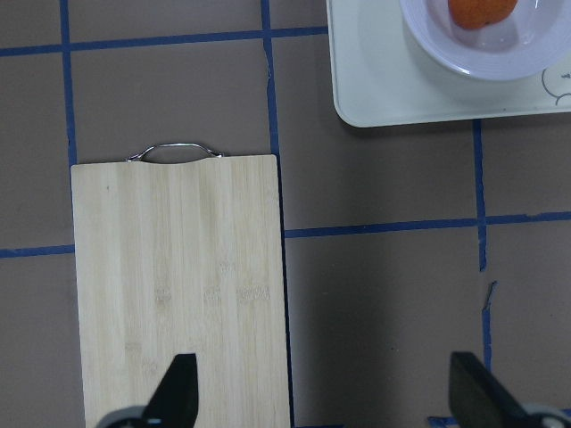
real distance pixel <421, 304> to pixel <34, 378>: 18.8 inches
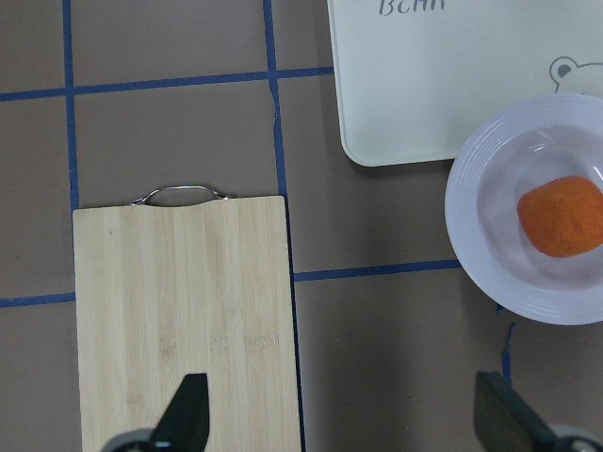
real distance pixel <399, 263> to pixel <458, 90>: 8.5 inches
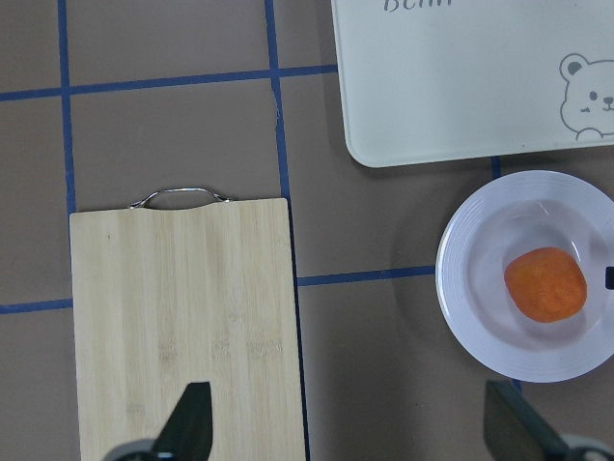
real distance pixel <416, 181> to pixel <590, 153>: 8.0 inches
